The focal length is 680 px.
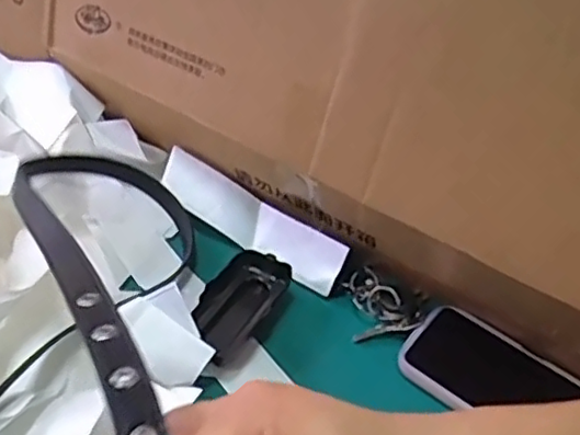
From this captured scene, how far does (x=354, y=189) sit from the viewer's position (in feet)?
1.712

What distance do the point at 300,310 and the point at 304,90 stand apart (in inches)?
7.20

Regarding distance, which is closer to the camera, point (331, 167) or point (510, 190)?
point (510, 190)

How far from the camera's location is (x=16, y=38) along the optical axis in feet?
2.201

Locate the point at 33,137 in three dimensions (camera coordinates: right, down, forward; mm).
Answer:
(-251, -78, 653)

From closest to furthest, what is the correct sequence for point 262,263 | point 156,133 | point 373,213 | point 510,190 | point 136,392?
point 136,392
point 510,190
point 373,213
point 262,263
point 156,133

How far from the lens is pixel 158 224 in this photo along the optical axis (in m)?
0.611

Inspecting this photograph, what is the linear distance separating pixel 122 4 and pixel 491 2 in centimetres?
32.0

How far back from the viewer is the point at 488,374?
1.719 feet

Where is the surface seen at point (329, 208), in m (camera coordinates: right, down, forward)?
(0.033, -0.007, 0.564)

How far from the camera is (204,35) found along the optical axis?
1.830 ft

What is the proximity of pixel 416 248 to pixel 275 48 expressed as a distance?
0.187m

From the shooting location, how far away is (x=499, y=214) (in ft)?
1.538

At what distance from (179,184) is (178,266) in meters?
0.080

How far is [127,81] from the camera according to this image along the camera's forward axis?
0.618 meters

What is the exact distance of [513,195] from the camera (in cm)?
46.9

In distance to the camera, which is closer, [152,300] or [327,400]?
[327,400]

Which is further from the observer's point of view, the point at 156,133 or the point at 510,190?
the point at 156,133

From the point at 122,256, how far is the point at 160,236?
0.137 ft

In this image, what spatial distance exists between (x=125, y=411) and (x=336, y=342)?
1.079 ft

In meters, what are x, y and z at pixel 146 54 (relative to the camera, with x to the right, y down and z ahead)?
(-0.127, -0.144, 0.596)

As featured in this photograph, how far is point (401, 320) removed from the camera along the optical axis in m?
0.558

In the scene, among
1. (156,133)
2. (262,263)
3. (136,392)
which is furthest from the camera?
(156,133)
